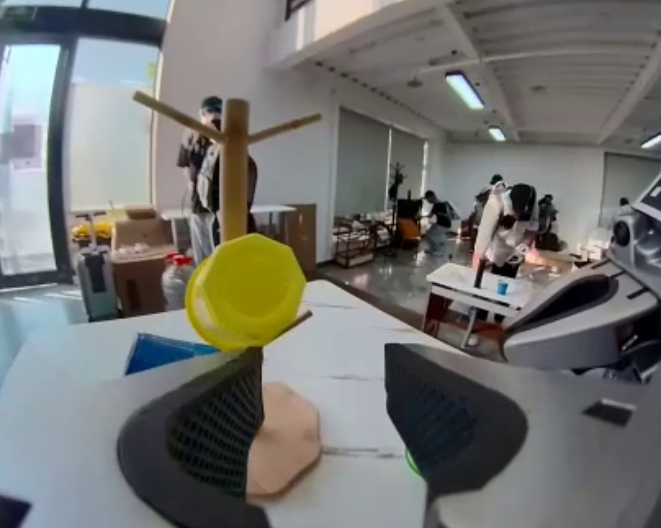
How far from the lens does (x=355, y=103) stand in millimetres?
3363

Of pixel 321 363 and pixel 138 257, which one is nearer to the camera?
pixel 321 363

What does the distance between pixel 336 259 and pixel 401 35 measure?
318.1 cm

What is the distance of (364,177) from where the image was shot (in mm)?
4147

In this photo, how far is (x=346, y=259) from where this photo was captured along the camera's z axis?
12.612ft

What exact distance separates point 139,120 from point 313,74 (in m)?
2.238

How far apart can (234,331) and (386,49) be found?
3273mm

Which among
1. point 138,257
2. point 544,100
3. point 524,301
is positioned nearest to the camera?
point 524,301

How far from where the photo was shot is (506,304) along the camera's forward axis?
1.257 meters

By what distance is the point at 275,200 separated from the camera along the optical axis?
115.41 inches

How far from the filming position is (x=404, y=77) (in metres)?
2.827

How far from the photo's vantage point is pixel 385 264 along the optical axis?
13.335 ft

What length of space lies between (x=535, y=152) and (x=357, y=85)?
3.913 metres

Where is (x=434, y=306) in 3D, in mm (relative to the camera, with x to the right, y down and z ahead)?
(768, 330, 1778)

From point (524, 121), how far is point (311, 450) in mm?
6027

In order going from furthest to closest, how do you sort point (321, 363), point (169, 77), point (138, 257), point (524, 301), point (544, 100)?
1. point (544, 100)
2. point (169, 77)
3. point (138, 257)
4. point (524, 301)
5. point (321, 363)

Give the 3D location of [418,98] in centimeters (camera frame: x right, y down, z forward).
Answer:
(156.4, -283.4, 356.2)

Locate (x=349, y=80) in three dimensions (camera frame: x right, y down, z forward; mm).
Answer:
(305, -2793, 3132)

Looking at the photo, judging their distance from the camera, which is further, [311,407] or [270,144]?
[270,144]

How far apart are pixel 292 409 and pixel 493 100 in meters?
4.737

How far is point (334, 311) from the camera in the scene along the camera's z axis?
1.808 feet

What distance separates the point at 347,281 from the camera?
325.9 cm

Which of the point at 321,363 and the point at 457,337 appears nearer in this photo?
the point at 321,363
